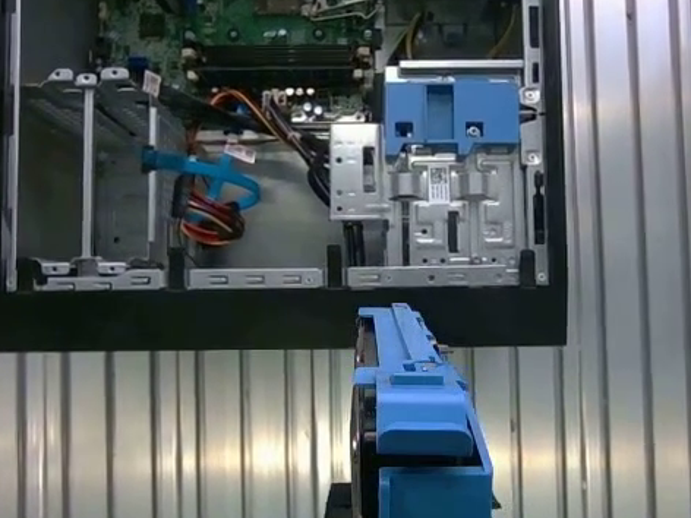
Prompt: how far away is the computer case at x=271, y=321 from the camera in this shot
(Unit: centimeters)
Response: About 34.4 cm from the camera.

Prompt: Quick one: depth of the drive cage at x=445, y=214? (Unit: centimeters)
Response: Estimated at 35.7 cm.

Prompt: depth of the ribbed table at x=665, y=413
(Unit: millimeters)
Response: Close to 500 mm.

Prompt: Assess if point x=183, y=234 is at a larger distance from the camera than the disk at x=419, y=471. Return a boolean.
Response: true

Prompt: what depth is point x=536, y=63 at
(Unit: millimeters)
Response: About 358 mm from the camera.

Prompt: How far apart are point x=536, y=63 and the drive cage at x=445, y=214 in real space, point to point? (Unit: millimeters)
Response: That's roughly 109 mm.

